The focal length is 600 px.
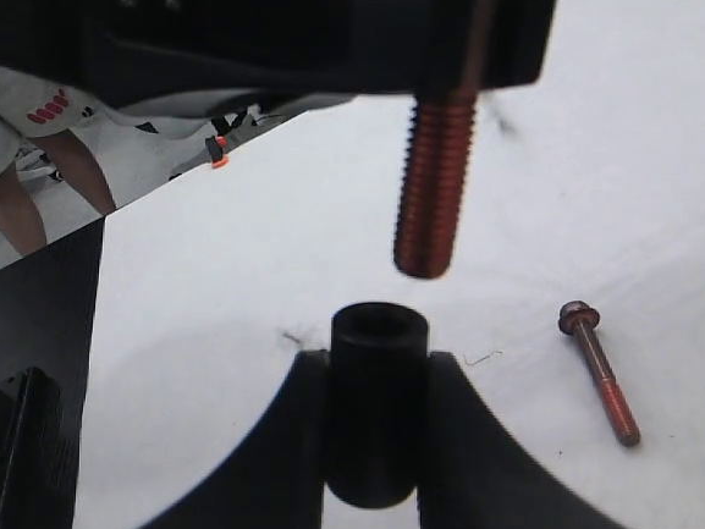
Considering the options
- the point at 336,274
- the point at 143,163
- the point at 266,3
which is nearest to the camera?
the point at 266,3

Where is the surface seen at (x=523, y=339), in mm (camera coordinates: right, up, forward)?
(91, -40, 318)

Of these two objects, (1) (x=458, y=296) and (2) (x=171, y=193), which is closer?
(1) (x=458, y=296)

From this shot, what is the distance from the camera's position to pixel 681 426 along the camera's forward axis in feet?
0.835

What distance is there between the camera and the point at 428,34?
0.236ft

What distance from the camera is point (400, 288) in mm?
384

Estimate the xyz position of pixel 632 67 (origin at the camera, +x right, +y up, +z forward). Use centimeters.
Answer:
(21.8, 15.3, 45.6)

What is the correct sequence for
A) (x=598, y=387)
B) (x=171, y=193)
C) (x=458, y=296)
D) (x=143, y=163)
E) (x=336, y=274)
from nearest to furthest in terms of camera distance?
(x=598, y=387)
(x=458, y=296)
(x=336, y=274)
(x=171, y=193)
(x=143, y=163)

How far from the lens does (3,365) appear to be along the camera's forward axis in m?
0.479

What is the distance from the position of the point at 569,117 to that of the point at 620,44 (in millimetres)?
104

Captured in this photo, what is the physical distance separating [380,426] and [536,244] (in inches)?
11.04

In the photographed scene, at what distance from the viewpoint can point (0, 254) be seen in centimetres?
210.3

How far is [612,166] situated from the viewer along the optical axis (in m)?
0.386

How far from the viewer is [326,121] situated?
1.967 feet

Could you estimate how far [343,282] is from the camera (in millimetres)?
410

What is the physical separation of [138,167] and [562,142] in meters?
2.075

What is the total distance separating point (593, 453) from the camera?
262 mm

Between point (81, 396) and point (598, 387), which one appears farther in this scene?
point (81, 396)

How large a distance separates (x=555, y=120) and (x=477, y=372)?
0.753 ft

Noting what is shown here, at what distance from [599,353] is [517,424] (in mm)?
51

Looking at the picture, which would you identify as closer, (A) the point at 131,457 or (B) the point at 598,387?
(B) the point at 598,387

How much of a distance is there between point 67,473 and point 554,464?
0.929 feet

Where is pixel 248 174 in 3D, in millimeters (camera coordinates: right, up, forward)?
(-101, 88, 583)
